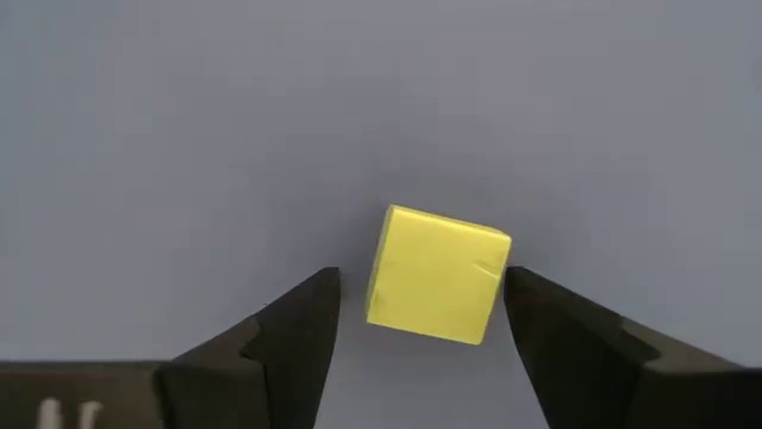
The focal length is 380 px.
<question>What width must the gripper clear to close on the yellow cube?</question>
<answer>Roughly 3.0 cm.</answer>
